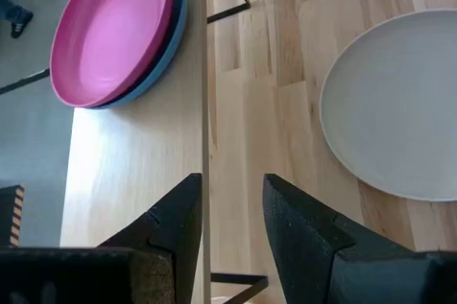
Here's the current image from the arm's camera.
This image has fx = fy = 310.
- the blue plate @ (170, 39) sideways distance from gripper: 48mm left
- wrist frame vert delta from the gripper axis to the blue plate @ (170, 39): 38mm up
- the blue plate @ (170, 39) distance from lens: 306mm
